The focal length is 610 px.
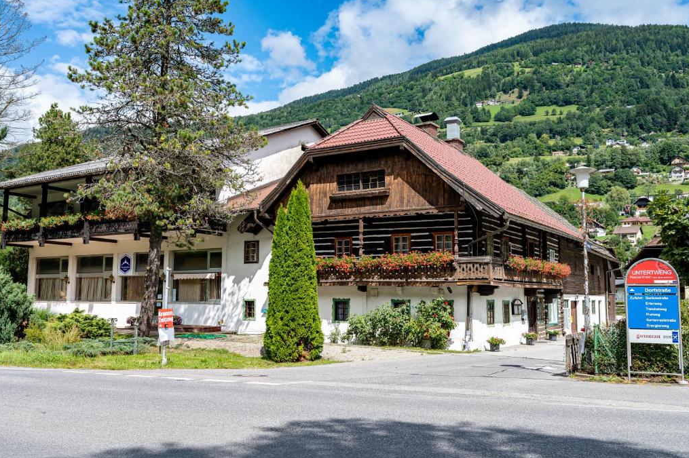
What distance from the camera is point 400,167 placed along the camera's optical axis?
91.8ft

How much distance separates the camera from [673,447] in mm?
7700

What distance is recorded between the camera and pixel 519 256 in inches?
1228

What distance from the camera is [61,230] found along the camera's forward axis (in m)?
34.8

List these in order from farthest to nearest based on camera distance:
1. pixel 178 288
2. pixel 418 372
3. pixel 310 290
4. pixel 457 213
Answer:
1. pixel 178 288
2. pixel 457 213
3. pixel 310 290
4. pixel 418 372

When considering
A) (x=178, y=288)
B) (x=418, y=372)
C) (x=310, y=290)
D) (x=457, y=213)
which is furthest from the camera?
(x=178, y=288)

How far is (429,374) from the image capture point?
1682cm

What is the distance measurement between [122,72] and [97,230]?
1290cm

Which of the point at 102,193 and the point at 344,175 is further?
the point at 344,175

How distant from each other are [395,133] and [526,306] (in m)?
11.6

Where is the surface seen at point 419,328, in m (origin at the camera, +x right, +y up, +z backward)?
(3.18, -4.21, -25.93)

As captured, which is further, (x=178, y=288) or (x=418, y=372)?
(x=178, y=288)

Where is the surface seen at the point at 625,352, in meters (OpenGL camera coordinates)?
(6.97, -3.06, -15.23)

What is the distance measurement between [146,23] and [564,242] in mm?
28067

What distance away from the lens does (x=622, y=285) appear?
163ft

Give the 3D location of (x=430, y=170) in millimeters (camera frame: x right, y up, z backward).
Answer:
(3793, 2588, -27244)

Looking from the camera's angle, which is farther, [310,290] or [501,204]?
[501,204]

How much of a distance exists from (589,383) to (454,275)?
36.4 feet

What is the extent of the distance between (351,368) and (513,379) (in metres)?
5.43

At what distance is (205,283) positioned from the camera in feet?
110

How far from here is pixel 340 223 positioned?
101 ft

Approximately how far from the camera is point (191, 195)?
84.1 feet

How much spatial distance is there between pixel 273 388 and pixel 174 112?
13.9 meters
